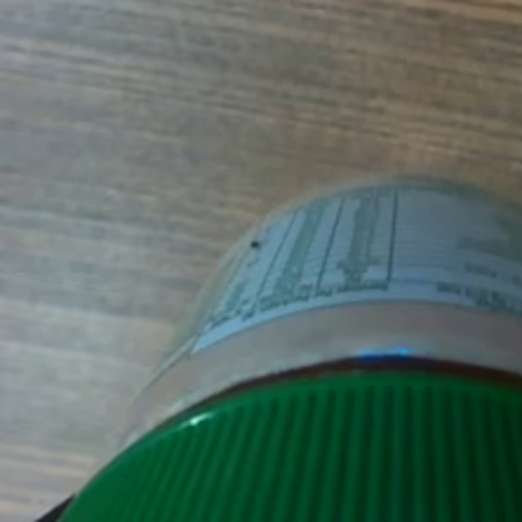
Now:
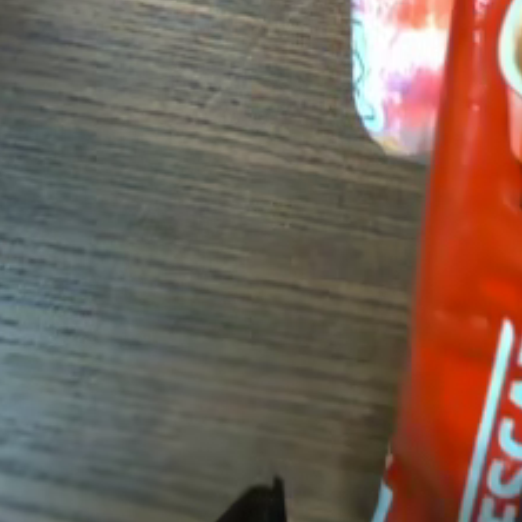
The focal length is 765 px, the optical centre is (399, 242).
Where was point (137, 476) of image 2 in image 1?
out of view
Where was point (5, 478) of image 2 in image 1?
out of view
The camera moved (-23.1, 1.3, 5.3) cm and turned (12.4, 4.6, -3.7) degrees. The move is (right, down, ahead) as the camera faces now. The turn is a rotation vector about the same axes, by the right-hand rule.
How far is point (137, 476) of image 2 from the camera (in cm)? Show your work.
Match in image 1: out of view, so can't triangulate
Depth by eye ~ 12.0 cm
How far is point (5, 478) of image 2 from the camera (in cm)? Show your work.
Match in image 1: out of view, so can't triangulate
Depth by eye ~ 12.0 cm
